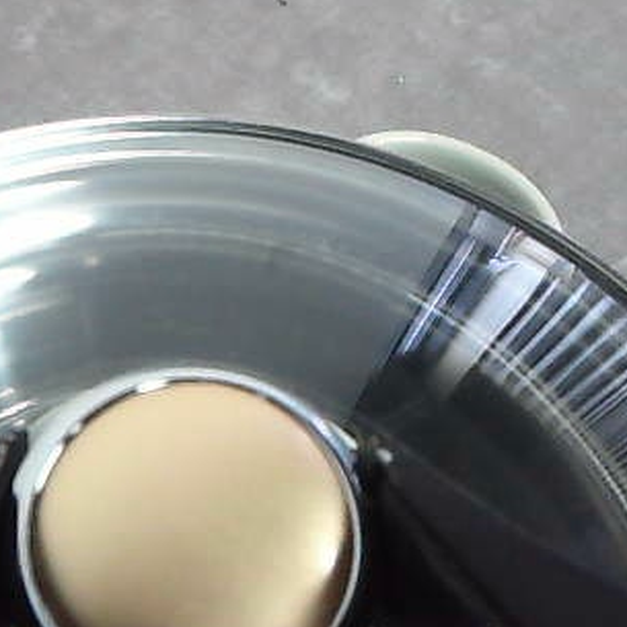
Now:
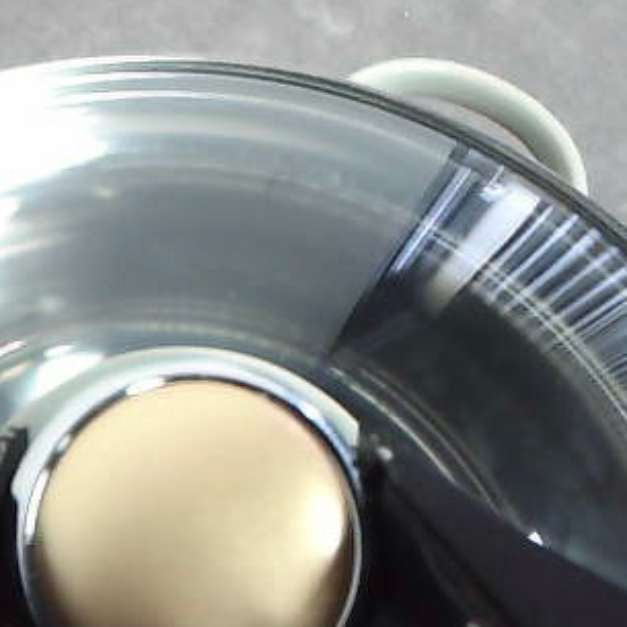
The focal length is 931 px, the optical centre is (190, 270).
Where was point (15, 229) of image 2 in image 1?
[26, 289]
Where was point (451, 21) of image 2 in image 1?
[444, 87]
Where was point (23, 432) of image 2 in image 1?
on the gripper
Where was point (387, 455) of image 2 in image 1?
on the gripper
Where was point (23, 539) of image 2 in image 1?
moved
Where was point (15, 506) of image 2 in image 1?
on the gripper
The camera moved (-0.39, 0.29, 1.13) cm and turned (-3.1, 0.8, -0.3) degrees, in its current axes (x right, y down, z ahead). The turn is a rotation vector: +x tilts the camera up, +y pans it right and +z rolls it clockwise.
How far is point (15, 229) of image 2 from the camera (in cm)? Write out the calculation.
Match in image 1: (26, 289)
Lens distortion: small
Corrected for the turn = (26, 289) rotated by (3.1, -0.8, 0.3) degrees = (13, 238)
Shift in y = 238 - 229 = 9 px, too small to triangulate
Depth ≈ 21.2 cm
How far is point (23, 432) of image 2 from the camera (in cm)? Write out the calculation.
Match in image 1: it moves with the camera, so can't triangulate
Depth ≈ 13.1 cm
